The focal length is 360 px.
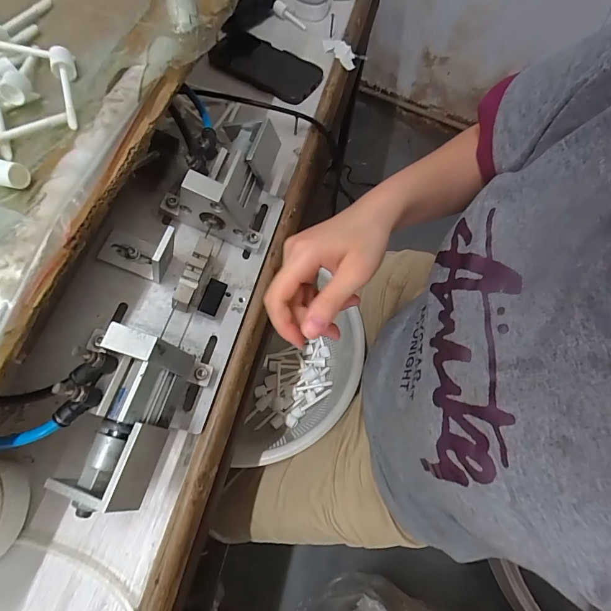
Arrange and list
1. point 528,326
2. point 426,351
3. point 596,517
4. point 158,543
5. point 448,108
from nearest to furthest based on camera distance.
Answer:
point 596,517 → point 528,326 → point 426,351 → point 158,543 → point 448,108

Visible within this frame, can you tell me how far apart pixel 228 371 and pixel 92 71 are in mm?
306

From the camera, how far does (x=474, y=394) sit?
0.22 m

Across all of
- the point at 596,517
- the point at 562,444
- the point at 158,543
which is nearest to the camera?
the point at 596,517

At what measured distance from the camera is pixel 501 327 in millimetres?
234

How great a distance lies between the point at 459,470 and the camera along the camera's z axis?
22.6 centimetres

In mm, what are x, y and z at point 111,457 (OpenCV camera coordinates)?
(-147, 115, 276)

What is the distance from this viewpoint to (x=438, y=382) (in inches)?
10.19

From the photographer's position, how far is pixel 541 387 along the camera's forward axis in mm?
201

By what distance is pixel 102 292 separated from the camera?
34.5 centimetres

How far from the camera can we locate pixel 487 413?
209 mm

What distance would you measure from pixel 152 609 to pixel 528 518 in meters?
0.30

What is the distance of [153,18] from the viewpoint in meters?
0.36

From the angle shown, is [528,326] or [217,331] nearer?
[528,326]

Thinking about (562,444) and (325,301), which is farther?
(325,301)

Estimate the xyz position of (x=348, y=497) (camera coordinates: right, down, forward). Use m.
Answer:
(0.054, 0.240, 0.456)

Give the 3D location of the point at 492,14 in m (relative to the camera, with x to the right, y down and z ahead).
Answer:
(0.515, -0.801, 1.000)

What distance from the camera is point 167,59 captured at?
12.86 inches

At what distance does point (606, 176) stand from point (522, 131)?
11.2 centimetres

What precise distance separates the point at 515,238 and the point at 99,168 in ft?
1.02

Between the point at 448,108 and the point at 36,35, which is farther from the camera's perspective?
the point at 448,108

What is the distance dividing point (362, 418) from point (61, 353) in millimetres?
361

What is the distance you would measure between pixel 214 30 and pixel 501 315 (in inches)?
14.69
